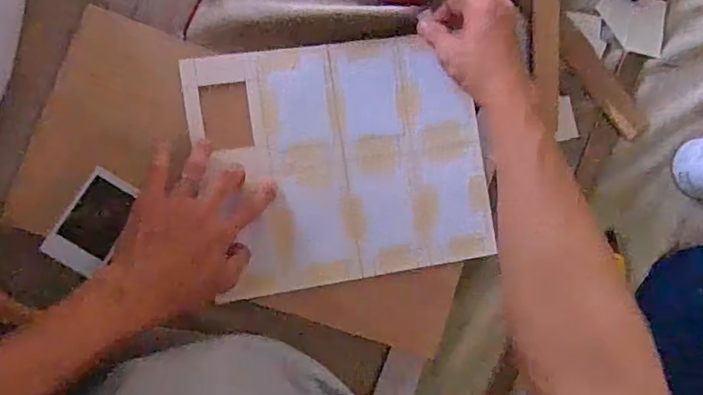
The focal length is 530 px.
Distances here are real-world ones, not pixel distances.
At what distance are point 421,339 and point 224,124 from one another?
0.912 feet

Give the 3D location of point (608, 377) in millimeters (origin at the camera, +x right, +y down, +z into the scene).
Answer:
(143, 100, 300)

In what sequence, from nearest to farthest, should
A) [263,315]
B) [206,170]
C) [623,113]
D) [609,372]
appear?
[609,372] → [206,170] → [263,315] → [623,113]

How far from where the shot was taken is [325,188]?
0.502 meters

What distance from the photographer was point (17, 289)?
0.455 meters

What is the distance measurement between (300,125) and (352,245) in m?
0.123

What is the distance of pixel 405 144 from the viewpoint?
51.6 centimetres

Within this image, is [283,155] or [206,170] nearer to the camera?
[206,170]

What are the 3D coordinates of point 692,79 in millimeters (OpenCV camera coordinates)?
(366, -127, 574)

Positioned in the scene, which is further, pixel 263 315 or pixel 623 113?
pixel 623 113

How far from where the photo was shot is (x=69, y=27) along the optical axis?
1.503 ft

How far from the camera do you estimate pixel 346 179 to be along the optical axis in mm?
505

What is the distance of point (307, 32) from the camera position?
0.493 m

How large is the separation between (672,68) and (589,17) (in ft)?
0.354

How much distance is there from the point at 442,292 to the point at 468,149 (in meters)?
0.143

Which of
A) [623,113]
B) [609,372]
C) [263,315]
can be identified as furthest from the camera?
[623,113]

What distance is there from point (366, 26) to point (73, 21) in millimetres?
259

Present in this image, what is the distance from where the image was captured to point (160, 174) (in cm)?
41.6

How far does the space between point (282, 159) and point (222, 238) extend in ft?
0.358

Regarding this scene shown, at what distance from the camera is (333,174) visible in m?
0.503

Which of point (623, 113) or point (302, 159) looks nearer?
point (302, 159)

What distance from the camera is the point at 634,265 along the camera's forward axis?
0.562 meters

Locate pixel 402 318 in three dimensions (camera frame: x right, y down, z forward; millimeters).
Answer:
(50, 117, 515)
